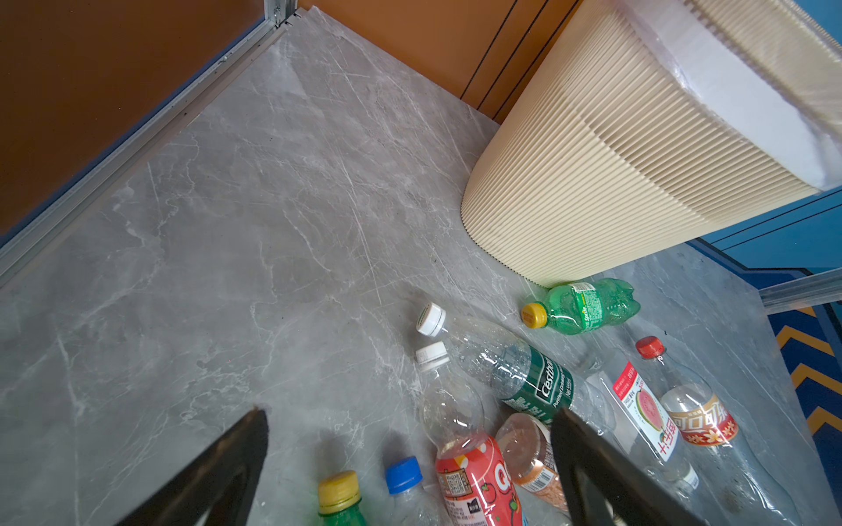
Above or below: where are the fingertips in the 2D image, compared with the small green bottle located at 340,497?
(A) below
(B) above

(B) above

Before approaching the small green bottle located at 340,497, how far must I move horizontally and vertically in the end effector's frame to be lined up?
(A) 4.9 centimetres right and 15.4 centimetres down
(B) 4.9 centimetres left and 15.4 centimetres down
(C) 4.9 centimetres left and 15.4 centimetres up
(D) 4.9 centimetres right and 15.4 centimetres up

(B) 4.9 centimetres left and 15.4 centimetres down

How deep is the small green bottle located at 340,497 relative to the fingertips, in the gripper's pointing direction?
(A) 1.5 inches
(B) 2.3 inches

(B) 2.3 inches

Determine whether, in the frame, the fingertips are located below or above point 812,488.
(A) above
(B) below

(A) above

